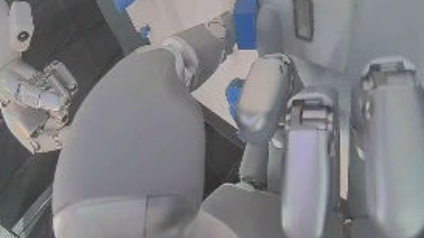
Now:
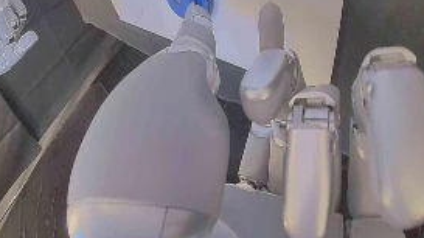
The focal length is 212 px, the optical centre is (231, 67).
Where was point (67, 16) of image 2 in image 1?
[104, 37]
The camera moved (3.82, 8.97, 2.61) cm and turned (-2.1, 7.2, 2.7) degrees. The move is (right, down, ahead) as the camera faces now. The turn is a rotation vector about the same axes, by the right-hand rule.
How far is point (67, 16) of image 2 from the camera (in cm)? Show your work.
Match in image 1: (104, 37)
Lens distortion: too large to triangulate
Estimated depth ≈ 97.8 cm
